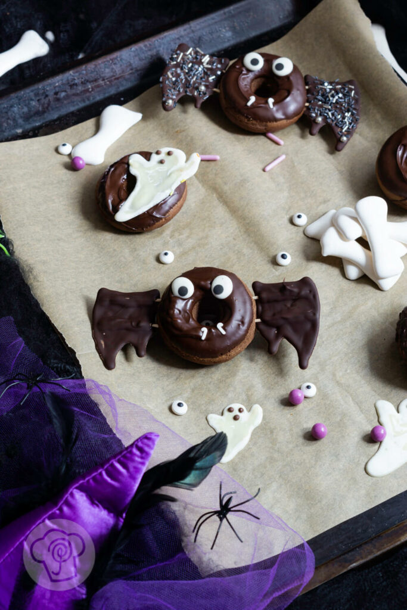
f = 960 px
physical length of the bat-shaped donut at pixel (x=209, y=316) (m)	0.169
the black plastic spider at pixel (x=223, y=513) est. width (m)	0.054
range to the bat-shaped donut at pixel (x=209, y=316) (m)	0.734
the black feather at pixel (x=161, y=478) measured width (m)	0.024
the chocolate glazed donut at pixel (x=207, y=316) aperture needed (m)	0.072
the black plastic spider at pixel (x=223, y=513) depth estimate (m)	0.618
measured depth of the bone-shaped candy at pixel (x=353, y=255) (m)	0.750
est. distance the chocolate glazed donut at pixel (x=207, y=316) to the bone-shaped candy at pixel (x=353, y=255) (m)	0.125
